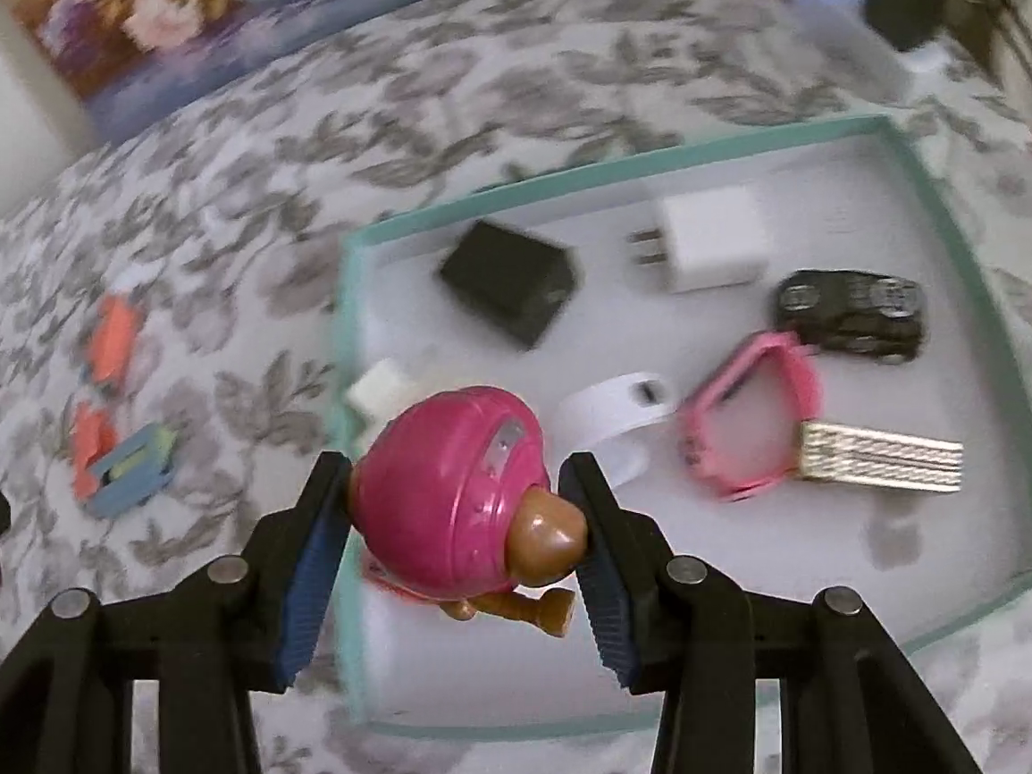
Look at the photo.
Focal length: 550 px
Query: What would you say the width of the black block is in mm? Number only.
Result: 57
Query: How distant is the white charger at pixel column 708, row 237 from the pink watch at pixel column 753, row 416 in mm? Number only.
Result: 76
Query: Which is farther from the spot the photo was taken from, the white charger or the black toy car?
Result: white charger
